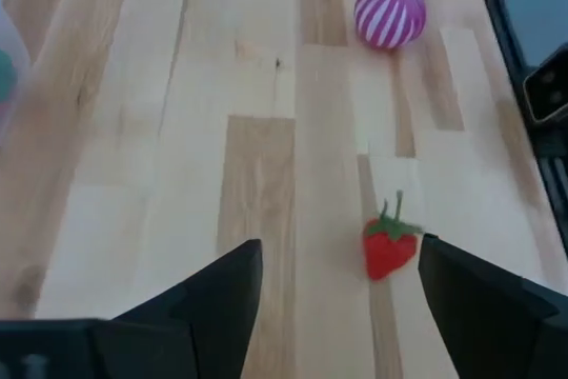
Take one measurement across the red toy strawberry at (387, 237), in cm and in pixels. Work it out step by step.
Actual span ≈ 2.9 cm
Edge pixels: (376, 219), (404, 263)
Span in pixels = √((404 − 376)² + (263 − 219)²) = 52 px
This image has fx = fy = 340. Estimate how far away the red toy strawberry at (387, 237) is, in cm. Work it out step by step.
Depth = focal length × actual span / span in pixels = 340 × 2.9 / 52 = 19.0 cm
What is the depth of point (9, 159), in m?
0.203
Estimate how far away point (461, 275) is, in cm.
8.0
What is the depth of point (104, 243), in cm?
19.2
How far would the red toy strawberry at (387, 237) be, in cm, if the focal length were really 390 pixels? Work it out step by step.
Depth = focal length × actual span / span in pixels = 390 × 2.9 / 52 = 21.8 cm
